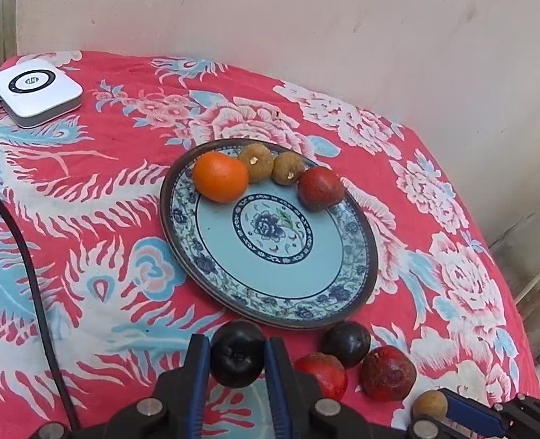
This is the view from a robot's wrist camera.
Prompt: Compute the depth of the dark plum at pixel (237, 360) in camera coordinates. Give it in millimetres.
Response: Estimated at 110 millimetres.

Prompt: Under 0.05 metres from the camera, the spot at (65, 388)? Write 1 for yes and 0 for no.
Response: 0

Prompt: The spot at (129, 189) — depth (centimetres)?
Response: Depth: 18.7 centimetres.

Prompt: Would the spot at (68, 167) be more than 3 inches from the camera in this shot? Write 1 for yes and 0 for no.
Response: 1

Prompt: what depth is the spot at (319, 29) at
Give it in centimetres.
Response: 33.0 centimetres from the camera.

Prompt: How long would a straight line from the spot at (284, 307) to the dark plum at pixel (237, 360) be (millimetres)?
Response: approx 64 millimetres

